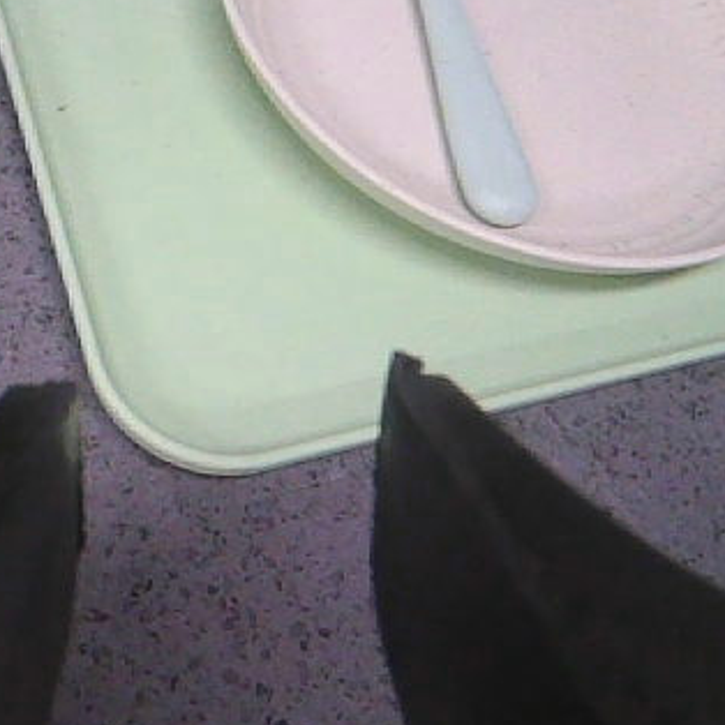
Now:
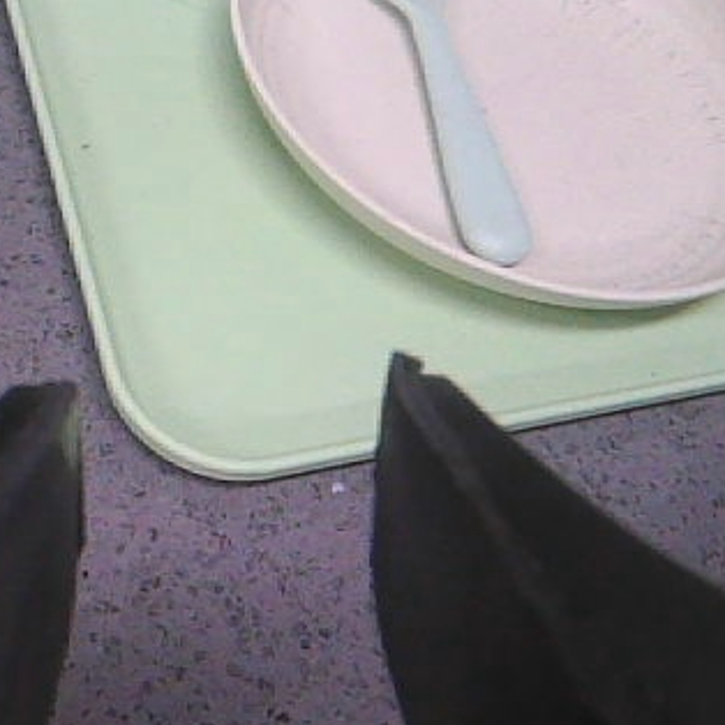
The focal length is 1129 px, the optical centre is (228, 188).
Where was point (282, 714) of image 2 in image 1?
[281, 721]
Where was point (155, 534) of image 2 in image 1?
[145, 533]
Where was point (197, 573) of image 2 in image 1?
[190, 574]
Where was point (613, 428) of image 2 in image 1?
[623, 397]
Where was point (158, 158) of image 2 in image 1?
[140, 118]
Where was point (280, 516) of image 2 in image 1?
[276, 507]
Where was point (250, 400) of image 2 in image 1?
[242, 383]
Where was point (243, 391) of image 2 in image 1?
[235, 374]
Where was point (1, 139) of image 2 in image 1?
out of view
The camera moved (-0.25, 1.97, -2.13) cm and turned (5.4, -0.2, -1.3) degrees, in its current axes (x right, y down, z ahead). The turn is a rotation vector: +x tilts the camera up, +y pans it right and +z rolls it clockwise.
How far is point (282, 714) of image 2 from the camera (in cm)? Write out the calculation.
In image 1: (281, 721)
Lens distortion: small
Corrected for the turn = (281, 721) rotated by (-5.4, 0.2, 1.3) degrees = (274, 859)
Shift in y = 859 - 714 = 145 px
Pixels from centre = 859 - 188 = 671 px
Depth = (focal length × move down - pixels from centre × move ahead) / shift = (1129 × 1.97 - 671 × (-2.13)) / 145 = (2224.13 - (-1429.23)) / 145 = 3653.36 / 145 = 25.2 cm
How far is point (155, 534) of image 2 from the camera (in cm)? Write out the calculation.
In image 1: (145, 533)
Lens distortion: small
Corrected for the turn = (145, 533) rotated by (-5.4, 0.2, 1.3) degrees = (137, 651)
Shift in y = 651 - 534 = 117 px
Pixels from centre = 651 - 188 = 463 px
Depth = (focal length × move down - pixels from centre × move ahead) / shift = (1129 × 1.97 - 463 × (-2.13)) / 117 = (2224.13 - (-986.19)) / 117 = 3210.32 / 117 = 27.4 cm
